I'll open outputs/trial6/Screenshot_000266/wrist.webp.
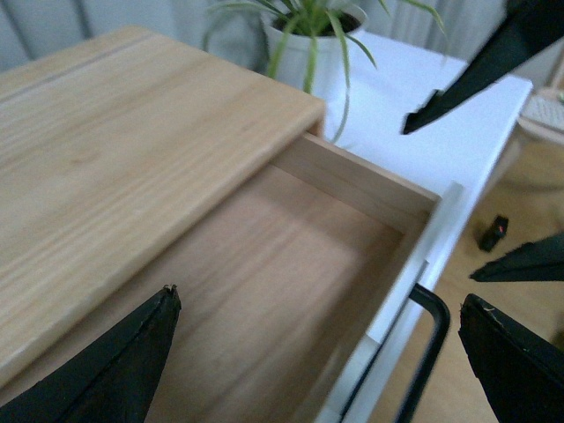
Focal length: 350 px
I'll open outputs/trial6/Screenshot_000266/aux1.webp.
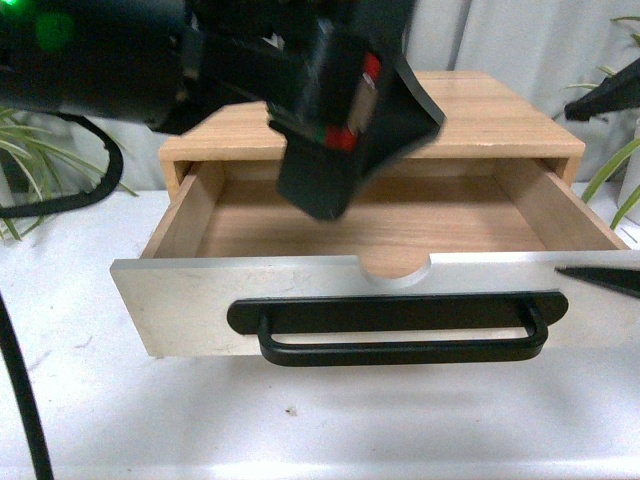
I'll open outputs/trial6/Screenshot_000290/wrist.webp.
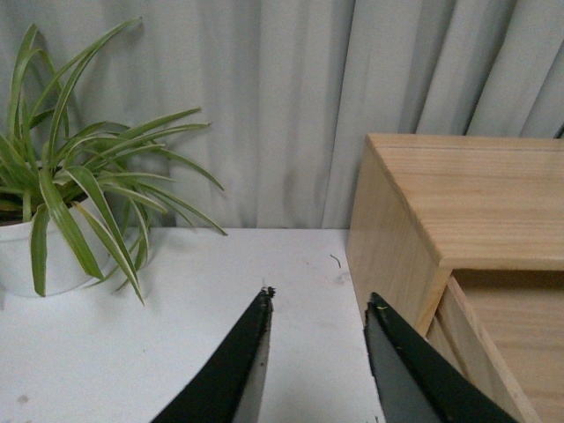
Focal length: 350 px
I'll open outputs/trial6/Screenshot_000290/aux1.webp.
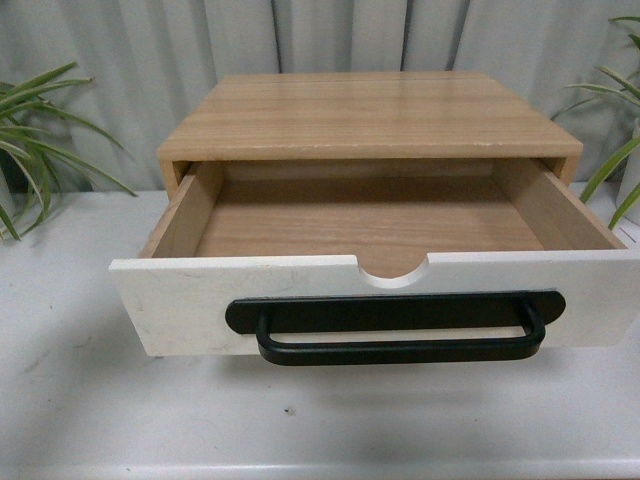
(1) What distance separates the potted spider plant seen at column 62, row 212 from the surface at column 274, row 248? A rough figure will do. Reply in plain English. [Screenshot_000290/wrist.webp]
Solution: Just about 317 mm.
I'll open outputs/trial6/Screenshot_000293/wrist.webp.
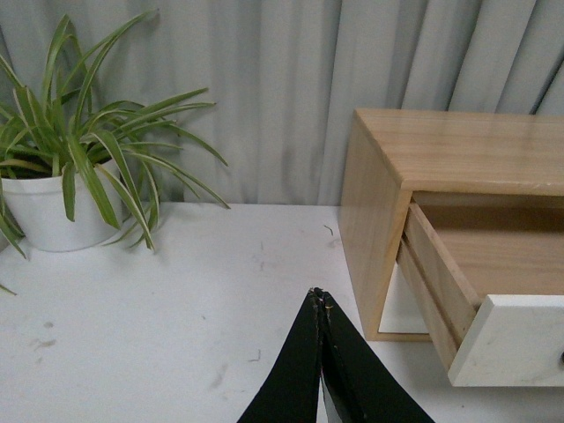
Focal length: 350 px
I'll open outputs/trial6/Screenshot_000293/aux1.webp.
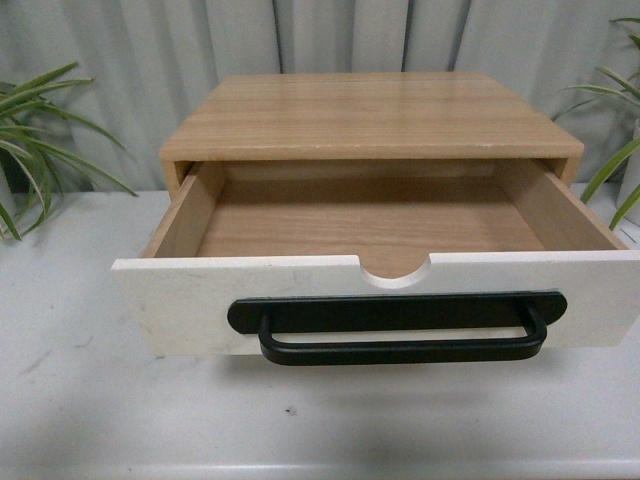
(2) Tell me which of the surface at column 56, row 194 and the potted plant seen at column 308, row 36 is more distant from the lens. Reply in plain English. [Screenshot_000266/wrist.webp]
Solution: The potted plant seen at column 308, row 36 is more distant.
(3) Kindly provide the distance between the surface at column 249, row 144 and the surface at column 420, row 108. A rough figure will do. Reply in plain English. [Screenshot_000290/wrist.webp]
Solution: The distance is about 255 mm.
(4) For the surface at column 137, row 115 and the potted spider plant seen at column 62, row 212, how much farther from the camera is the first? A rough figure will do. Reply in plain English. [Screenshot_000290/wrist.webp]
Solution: About 131 mm.
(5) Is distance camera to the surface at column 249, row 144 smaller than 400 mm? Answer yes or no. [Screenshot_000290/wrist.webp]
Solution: no
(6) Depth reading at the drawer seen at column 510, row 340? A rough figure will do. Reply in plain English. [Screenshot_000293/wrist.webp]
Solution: Somewhere near 207 mm.
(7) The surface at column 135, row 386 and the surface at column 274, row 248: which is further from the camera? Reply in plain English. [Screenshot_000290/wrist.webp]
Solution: That would be the surface at column 274, row 248.
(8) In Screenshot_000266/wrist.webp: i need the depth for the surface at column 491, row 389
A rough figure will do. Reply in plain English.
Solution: Roughly 85 mm from the viewpoint.
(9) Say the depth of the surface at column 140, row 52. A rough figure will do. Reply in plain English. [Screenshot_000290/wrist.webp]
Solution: 459 mm or so.
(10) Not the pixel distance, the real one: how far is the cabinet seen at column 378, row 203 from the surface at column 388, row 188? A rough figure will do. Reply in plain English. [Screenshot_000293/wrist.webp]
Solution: Roughly 33 mm in a straight line.
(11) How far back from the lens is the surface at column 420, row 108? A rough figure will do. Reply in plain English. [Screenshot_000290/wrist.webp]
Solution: Depth: 504 mm.
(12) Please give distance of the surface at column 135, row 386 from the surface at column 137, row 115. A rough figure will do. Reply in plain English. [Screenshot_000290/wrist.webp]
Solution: Roughly 358 mm.
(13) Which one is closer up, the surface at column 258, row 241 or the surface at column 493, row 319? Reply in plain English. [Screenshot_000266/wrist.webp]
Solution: Looks like the surface at column 493, row 319.
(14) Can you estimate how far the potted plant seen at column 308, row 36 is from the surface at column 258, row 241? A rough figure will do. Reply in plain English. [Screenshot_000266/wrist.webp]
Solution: approx 419 mm
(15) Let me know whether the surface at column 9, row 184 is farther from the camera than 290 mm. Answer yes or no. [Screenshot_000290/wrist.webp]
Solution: yes
